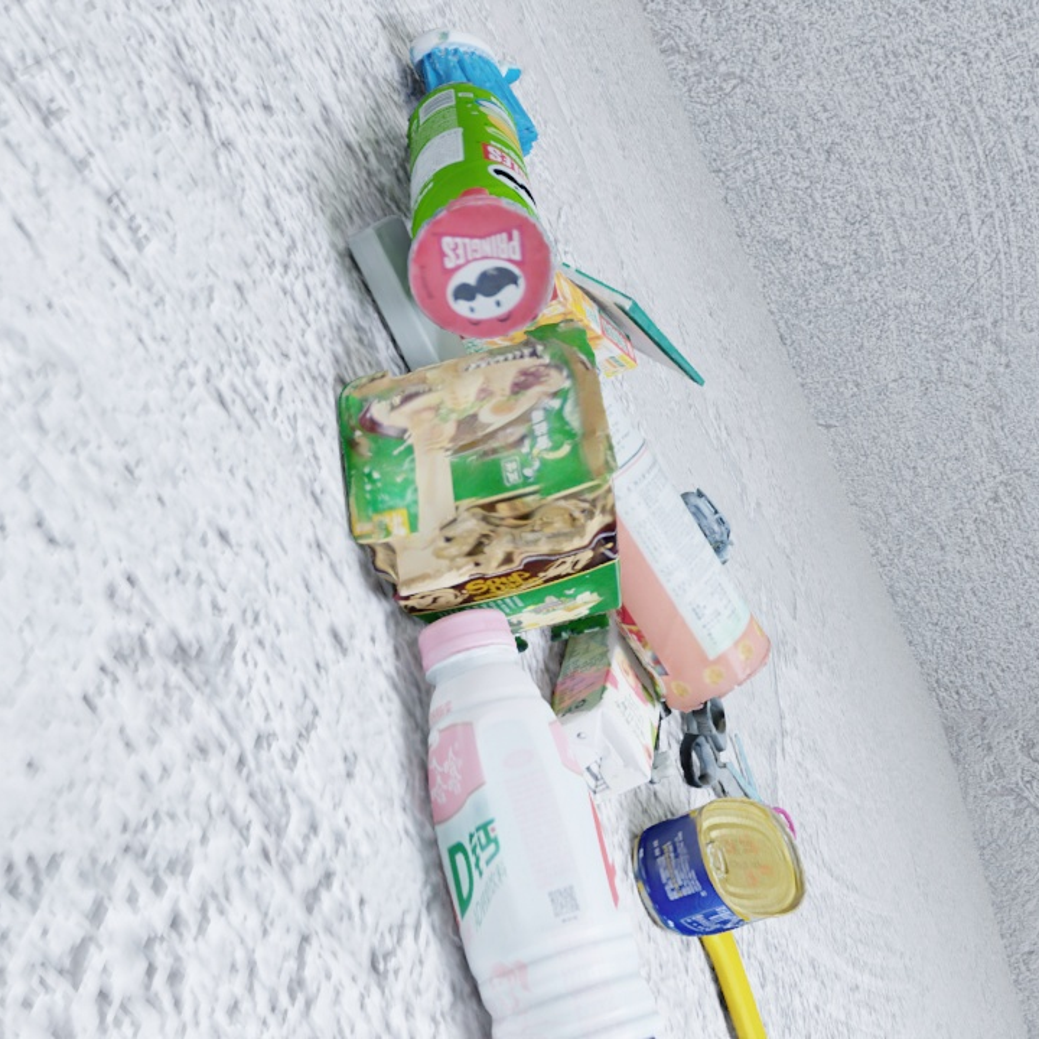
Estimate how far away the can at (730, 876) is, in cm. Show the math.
Edge pixels: (635, 868), (803, 868)
True span parallel to the image plane ~ 10.2 cm
Span in the image = 803 - 635 = 168 px
Focal length ~ 1320 px
Distance from the camera = focal length * true span / span in the image = 1320 * 10.2 / 168 = 80.1 cm
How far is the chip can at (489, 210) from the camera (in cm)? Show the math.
Edge pixels: (480, 87), (480, 338)
True span parallel to the image plane ~ 13.9 cm
Span in the image = 338 - 87 = 251 px
Distance from the camera = focal length * true span / span in the image = 1320 * 13.9 / 251 = 73.1 cm
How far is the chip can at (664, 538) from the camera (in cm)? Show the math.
Edge pixels: (604, 388), (769, 655)
True span parallel to the image plane ~ 16.9 cm
Span in the image = sqrt((769 - 604)**2 + (655 - 388)**2) = 314 px
Distance from the camera = focal length * true span / span in the image = 1320 * 16.9 / 314 = 71.0 cm
